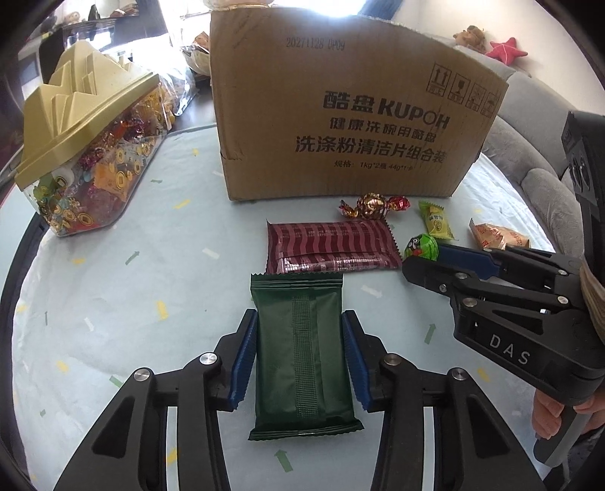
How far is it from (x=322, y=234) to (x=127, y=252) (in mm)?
154

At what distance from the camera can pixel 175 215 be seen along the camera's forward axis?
0.17m

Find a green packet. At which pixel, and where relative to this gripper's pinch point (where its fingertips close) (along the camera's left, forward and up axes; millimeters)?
(303,355), offset (-2, -28, -12)

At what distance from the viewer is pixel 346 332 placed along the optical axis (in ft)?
0.34

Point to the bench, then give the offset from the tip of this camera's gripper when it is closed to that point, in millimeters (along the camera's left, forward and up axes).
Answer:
[114,287], offset (137, 0, 12)

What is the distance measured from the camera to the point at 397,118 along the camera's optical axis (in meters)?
0.13

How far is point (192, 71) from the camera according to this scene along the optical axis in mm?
357

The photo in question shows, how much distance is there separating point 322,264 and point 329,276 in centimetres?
1.6

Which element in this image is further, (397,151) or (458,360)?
(397,151)

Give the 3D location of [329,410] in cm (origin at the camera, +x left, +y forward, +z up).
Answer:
(-1.3, 8.7, -6.8)

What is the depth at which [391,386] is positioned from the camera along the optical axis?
6.4cm

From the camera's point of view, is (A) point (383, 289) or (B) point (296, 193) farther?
(B) point (296, 193)

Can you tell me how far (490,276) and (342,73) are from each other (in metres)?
0.15

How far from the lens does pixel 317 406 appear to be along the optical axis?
8.8 centimetres

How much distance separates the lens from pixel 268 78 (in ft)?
0.33

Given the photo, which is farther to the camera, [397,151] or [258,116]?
[397,151]

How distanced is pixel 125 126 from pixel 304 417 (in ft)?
0.91

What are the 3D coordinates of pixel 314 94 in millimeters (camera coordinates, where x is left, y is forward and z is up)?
(-9, 113, 96)

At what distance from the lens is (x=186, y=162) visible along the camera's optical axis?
21.6 cm
